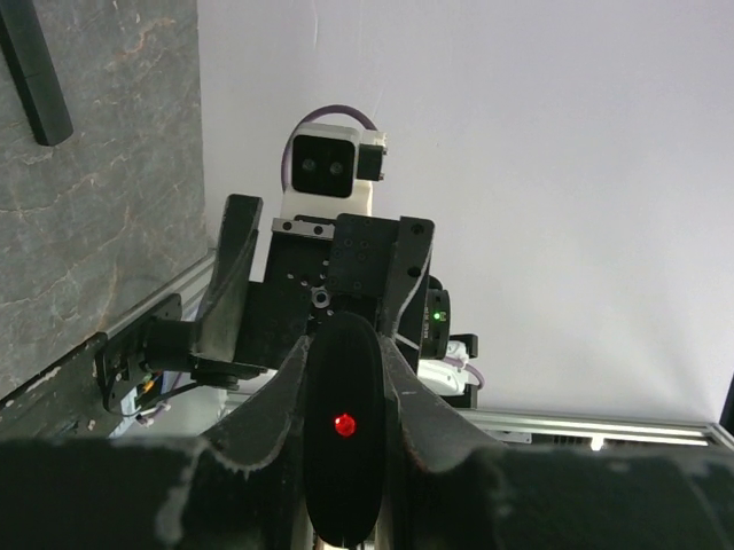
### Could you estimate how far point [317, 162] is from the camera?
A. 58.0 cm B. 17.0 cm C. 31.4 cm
C. 31.4 cm

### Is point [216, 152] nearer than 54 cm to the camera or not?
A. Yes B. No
B. No

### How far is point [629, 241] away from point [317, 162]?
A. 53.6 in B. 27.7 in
B. 27.7 in

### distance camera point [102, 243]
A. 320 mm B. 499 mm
B. 499 mm

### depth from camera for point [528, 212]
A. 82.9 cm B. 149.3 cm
A. 82.9 cm

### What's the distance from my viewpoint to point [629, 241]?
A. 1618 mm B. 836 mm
B. 836 mm

